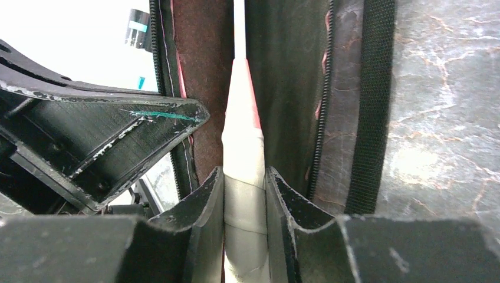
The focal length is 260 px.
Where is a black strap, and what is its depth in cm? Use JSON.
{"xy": [374, 63], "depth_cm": 16.3}
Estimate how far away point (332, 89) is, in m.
0.188
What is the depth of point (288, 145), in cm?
20.9
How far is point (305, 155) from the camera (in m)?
0.201
